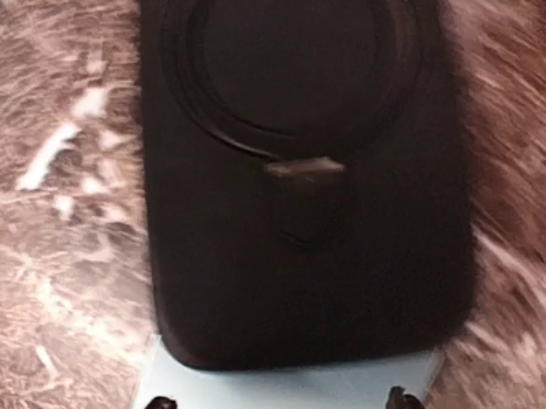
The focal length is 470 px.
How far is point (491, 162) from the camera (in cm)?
11.4
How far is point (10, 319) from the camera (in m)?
0.12
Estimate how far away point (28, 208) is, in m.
0.12
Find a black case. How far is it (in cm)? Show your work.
Location: (308, 174)
Edge pixels: (144, 115), (457, 91)
Apparent size = sqrt((457 - 144)^2 + (115 - 91)^2) = 314 px
True size ≈ 7.2 cm
Depth = focal length * true size / apparent size = 470 * 7.2 / 314 = 10.8 cm
